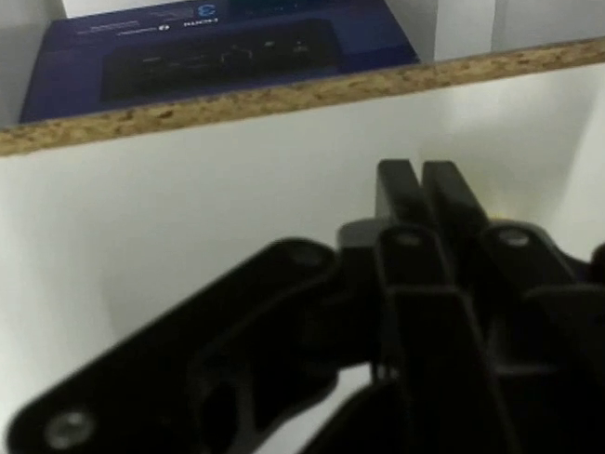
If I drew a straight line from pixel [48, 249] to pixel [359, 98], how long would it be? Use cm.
Close to 8.7cm.
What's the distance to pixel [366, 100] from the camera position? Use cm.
It's about 16.0cm away.
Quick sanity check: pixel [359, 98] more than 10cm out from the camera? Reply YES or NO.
YES
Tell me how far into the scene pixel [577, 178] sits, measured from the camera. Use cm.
Close to 18.5cm.
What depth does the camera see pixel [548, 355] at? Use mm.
It's roughly 99mm from the lens.
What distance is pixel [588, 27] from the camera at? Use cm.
I'd say 34.4cm.
